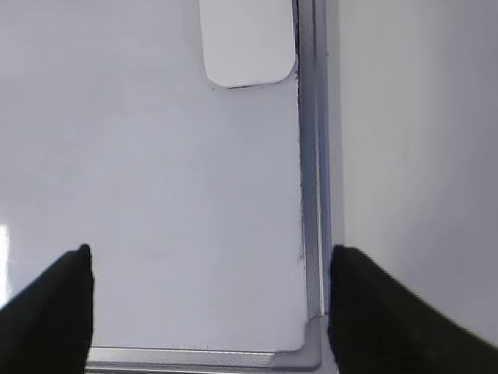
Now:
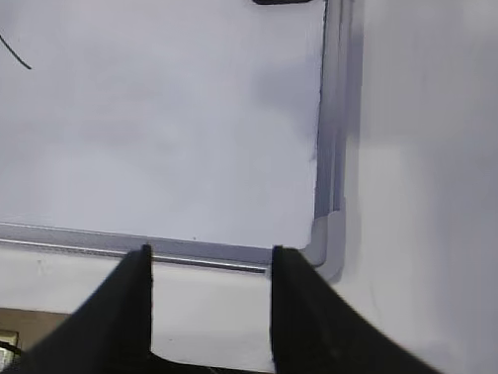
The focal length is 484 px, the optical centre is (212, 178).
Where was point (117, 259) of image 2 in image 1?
[120, 366]
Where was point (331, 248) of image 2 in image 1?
[325, 352]
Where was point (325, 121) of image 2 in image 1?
[309, 216]
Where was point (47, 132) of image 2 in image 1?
[28, 244]
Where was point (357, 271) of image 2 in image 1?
hidden
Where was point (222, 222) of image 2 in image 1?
[217, 327]
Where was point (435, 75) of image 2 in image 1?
[419, 155]
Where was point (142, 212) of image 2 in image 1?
[138, 321]
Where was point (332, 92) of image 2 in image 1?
[314, 184]
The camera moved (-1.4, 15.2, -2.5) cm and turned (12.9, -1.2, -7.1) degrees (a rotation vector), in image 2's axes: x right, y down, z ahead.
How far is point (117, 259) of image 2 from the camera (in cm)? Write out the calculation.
In image 1: (120, 366)
Lens distortion: small
With the camera's turn undone = (120, 366) rotated by (-12.9, 1.2, 7.1) degrees = (88, 490)
Disparity in y = 490 - 259 = 231 px
Pixels from centre = 490 - 178 = 312 px
Depth = (focal length · move down - pixels from centre · move ahead) / disparity = (484 · 15.2 - 312 · (-2.5)) / 231 = (7356.8 - (-780)) / 231 = 8136.8 / 231 = 35.2 cm
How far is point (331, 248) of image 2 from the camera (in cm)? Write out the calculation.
In image 1: (325, 352)
Lens distortion: small
With the camera's turn undone = (325, 352) rotated by (-12.9, 1.2, 7.1) degrees = (318, 505)
Disparity in y = 505 - 248 = 257 px
Pixels from centre = 505 - 178 = 327 px
Depth = (focal length · move down - pixels from centre · move ahead) / disparity = (484 · 15.2 - 327 · (-2.5)) / 257 = (7356.8 - (-817.5)) / 257 = 8174.3 / 257 = 31.8 cm
